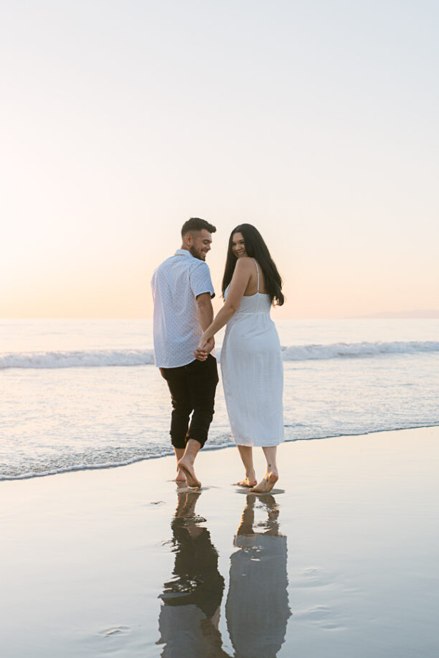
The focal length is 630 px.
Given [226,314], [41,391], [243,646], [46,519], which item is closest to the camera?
[243,646]

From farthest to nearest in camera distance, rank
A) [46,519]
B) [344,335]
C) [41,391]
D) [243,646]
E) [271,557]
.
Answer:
[344,335], [41,391], [46,519], [271,557], [243,646]

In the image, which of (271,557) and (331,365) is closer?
(271,557)

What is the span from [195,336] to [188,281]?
436 mm

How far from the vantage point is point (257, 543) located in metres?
3.59

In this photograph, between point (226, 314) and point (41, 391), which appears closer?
point (226, 314)

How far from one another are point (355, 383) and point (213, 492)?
8.06 metres

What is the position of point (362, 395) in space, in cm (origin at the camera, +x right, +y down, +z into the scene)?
(233, 108, 1032)

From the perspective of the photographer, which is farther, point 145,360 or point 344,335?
point 344,335

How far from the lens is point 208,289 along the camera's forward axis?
193 inches

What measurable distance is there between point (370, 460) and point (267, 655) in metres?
3.58

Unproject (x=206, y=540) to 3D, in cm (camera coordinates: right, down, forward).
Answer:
(-7, 122, 366)

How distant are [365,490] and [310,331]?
29.4 meters

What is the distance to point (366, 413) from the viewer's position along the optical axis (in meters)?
8.44

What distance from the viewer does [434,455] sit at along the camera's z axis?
591 cm

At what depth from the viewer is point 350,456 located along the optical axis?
592cm

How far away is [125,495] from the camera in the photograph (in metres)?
4.67

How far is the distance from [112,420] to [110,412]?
24.3 inches

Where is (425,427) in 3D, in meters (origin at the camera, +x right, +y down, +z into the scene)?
(2.44, 1.17, 7.49)

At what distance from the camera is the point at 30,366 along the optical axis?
56.2 ft

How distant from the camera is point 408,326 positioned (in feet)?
142

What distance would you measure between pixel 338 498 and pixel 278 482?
27.7 inches

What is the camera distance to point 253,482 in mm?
4949
